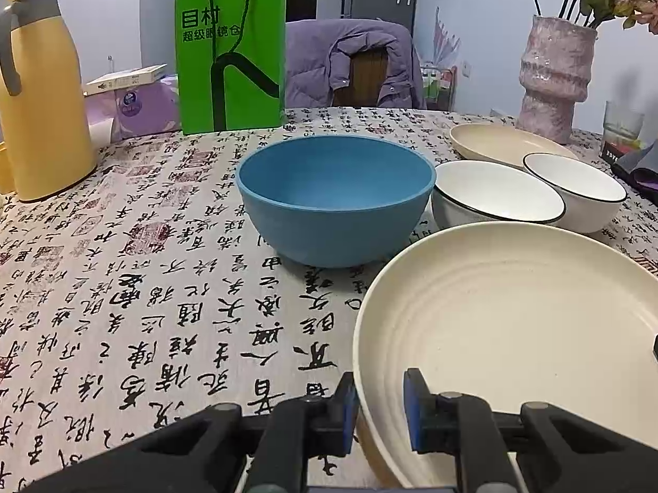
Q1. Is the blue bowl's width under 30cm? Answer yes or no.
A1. yes

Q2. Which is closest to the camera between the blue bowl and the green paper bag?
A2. Of the blue bowl and the green paper bag, nearest the camera position is the blue bowl.

